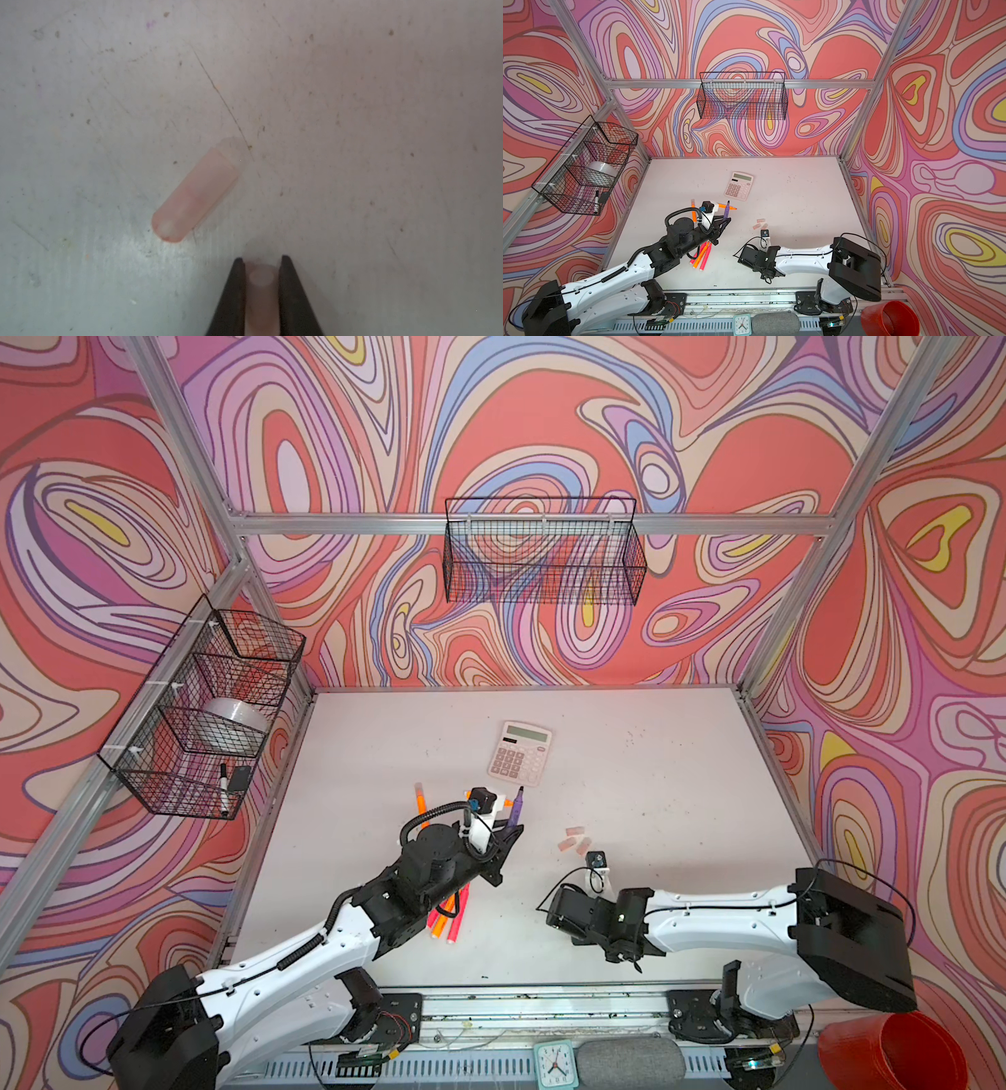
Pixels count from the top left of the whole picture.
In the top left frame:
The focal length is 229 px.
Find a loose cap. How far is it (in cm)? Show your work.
Location: (196, 190)
Edges: (159, 237), (230, 157)
Span in pixels = √((230 − 159)² + (237 − 157)²) = 107 px
True span ≈ 4.3 cm
Depth = focal length × true span / span in pixels = 229 × 4.3 / 107 = 9.2 cm
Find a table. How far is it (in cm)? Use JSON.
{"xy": [405, 112], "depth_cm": 9.8}
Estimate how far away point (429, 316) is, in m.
0.10
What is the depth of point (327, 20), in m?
0.10
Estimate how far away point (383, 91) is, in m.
0.10
